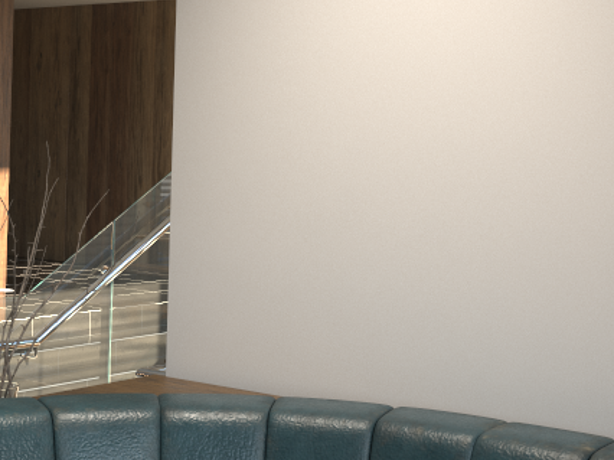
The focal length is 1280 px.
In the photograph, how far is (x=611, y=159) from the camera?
1.97 meters

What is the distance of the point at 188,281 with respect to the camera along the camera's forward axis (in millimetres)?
2479

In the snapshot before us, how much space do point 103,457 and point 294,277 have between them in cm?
52

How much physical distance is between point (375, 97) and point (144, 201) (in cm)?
424

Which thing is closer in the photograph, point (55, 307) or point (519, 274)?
point (519, 274)

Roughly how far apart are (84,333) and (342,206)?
13.2ft

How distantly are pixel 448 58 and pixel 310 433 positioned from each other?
656 mm

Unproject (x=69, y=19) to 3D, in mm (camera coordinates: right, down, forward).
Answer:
(-2492, -2210, 13277)

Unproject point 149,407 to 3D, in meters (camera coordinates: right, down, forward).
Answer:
(-0.25, 0.28, 2.05)

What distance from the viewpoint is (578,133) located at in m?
2.00

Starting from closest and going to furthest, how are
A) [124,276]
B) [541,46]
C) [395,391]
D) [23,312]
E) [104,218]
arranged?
[541,46]
[395,391]
[23,312]
[124,276]
[104,218]

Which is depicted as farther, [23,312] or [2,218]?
[2,218]

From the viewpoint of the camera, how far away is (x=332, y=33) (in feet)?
7.43

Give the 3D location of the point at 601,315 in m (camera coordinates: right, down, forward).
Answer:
(0.45, 0.13, 1.99)

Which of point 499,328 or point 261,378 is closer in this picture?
point 499,328

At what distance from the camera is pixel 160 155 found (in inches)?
496

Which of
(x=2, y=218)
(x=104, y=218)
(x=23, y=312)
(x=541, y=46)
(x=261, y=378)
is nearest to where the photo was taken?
(x=541, y=46)

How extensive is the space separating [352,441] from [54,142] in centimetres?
1186

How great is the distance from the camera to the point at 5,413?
6.45ft

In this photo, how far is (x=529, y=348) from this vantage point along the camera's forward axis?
2065 millimetres

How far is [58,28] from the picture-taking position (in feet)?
43.9

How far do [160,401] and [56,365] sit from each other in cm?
398

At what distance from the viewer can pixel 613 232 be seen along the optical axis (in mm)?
1974
